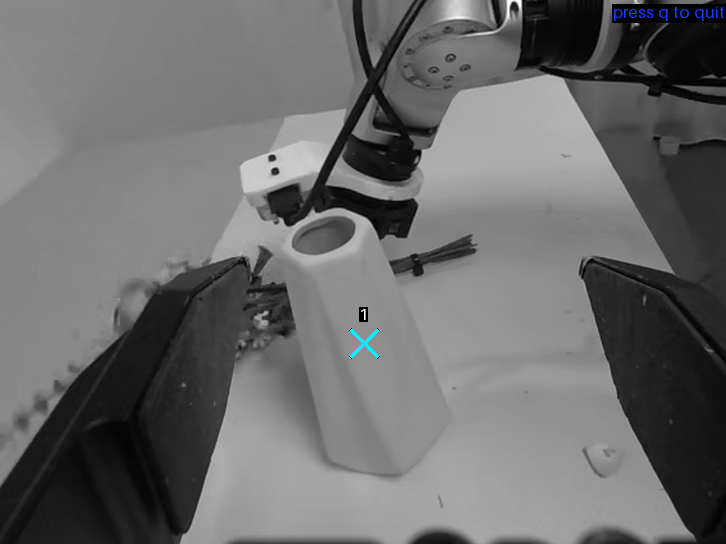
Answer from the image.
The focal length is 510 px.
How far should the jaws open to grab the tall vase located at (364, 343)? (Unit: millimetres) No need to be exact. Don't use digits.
Sixty-four millimetres.
